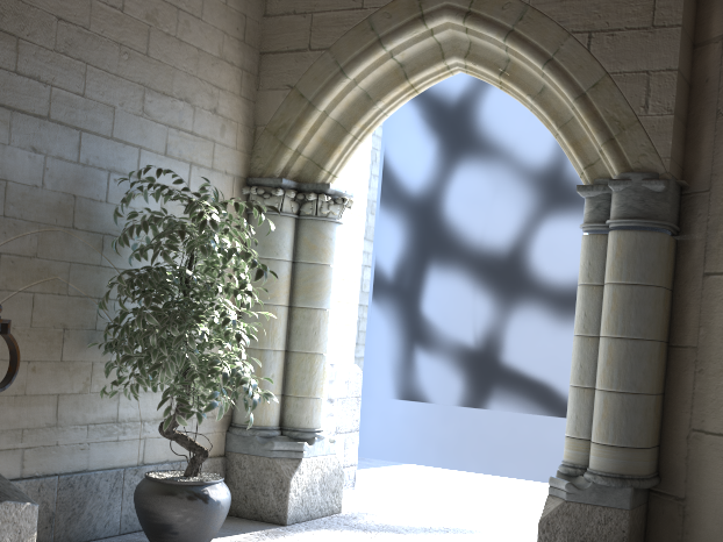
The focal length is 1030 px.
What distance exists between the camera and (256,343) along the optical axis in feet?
17.2

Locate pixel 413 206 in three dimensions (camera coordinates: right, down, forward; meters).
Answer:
(0.35, -0.43, 7.00)

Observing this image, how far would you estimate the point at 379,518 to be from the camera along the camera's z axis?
5.48 m

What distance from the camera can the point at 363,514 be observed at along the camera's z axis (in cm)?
555

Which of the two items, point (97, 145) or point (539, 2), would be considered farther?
point (539, 2)

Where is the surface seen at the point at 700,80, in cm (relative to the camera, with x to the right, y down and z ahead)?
(150, -84, 461)

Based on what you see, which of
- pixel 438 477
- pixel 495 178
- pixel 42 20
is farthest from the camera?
pixel 438 477

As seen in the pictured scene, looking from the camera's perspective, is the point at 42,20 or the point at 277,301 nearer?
the point at 42,20

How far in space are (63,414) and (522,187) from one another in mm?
3500

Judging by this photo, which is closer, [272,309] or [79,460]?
[79,460]

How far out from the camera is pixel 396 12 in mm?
5063

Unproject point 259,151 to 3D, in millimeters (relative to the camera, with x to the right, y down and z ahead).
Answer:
(-520, -606, 5355)

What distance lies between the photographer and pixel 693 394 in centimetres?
439

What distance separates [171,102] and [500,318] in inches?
109

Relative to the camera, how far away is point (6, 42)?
393 centimetres

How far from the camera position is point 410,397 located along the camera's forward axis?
687cm

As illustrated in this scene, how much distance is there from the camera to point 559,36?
4.67 meters

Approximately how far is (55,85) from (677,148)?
2606 millimetres

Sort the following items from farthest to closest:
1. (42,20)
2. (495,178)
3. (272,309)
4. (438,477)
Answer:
(438,477) → (495,178) → (272,309) → (42,20)

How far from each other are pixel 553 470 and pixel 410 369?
437 centimetres

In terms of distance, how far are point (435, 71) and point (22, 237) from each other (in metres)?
2.19

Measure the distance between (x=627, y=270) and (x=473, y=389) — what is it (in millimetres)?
2444

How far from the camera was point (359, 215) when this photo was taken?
646cm
